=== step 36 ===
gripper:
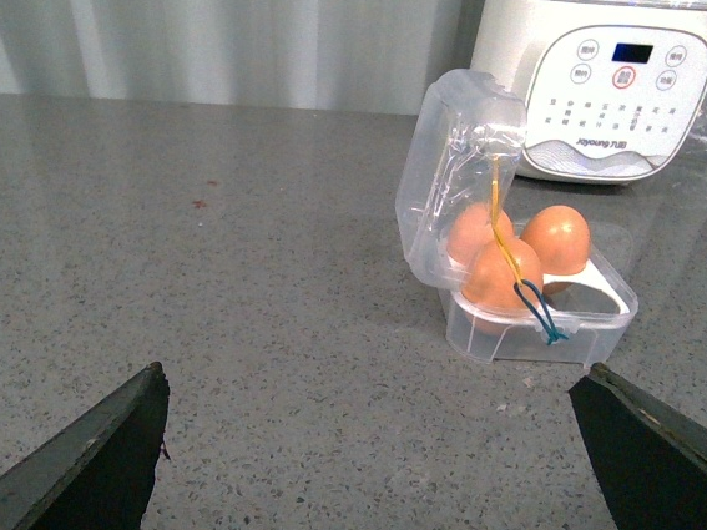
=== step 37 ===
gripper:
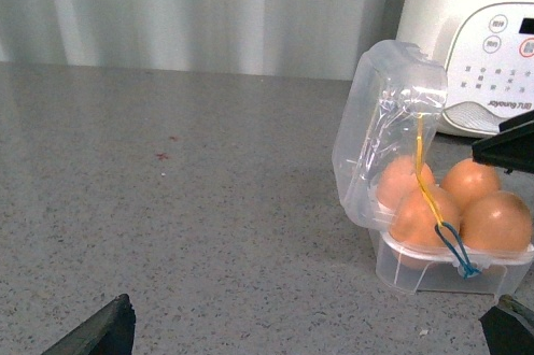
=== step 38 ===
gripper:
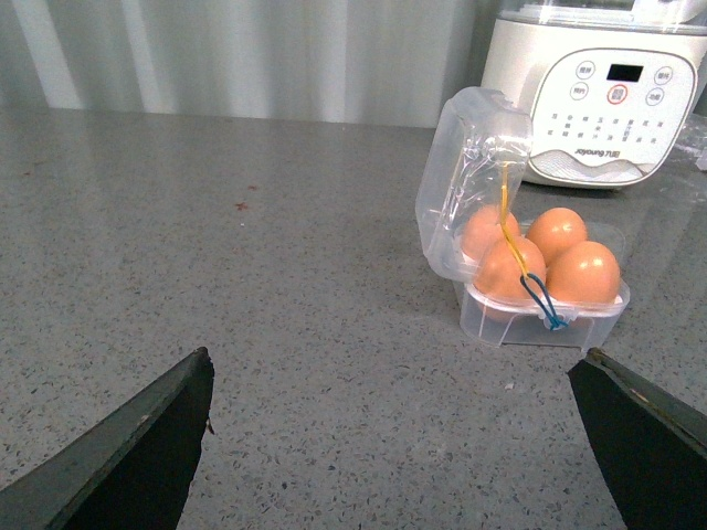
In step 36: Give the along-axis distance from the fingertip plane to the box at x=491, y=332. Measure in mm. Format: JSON {"result_mm": 134}
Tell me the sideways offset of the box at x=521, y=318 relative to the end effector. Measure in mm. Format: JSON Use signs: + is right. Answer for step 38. {"right_mm": 90}
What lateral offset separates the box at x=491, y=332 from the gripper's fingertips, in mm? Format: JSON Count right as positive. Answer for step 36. {"right_mm": 78}
